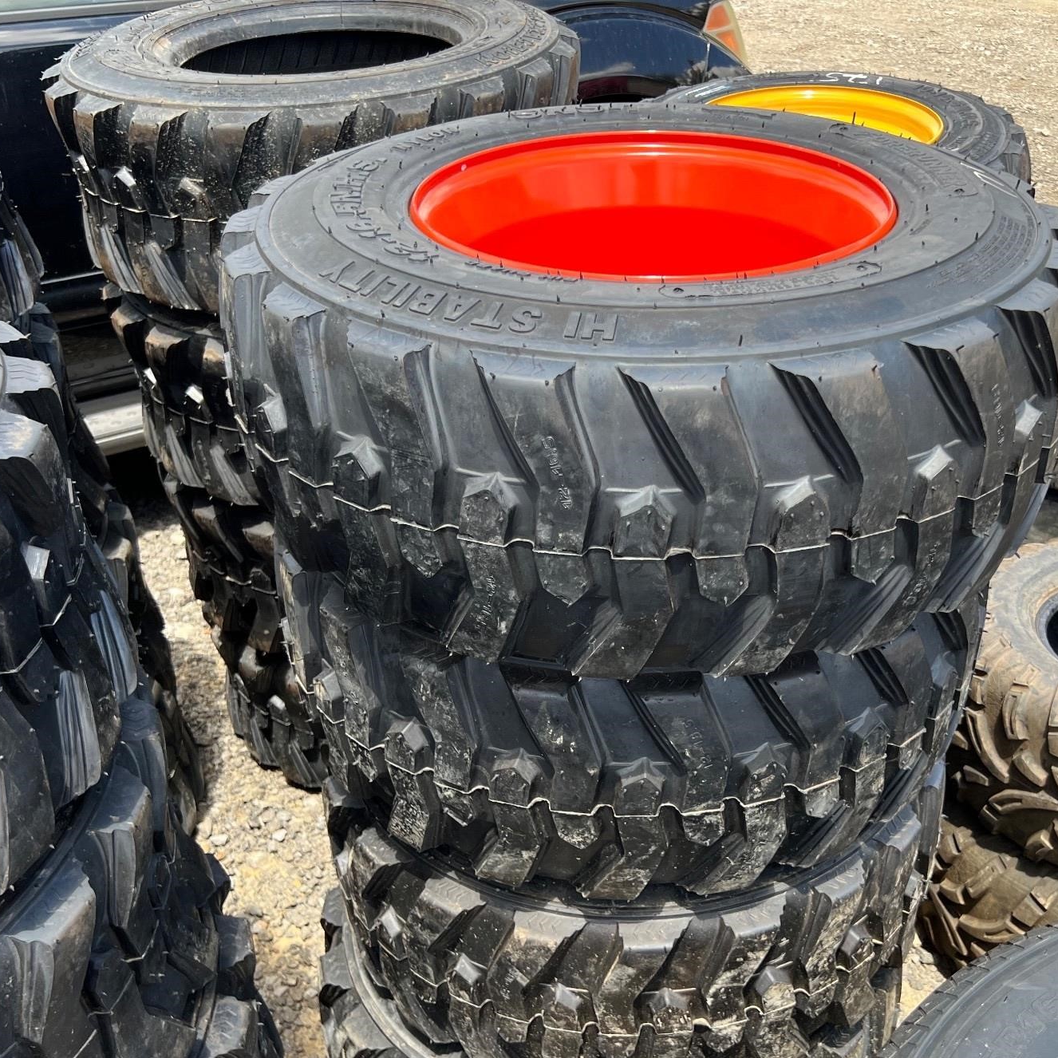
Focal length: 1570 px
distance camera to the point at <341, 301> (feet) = 4.2
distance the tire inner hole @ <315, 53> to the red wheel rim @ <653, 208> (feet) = 3.0
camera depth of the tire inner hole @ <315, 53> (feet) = 7.5
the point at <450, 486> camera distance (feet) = 4.1
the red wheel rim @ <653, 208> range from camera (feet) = 5.3
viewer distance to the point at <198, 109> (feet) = 5.8
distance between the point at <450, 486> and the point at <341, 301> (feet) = 0.6
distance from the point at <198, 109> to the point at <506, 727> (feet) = 2.8
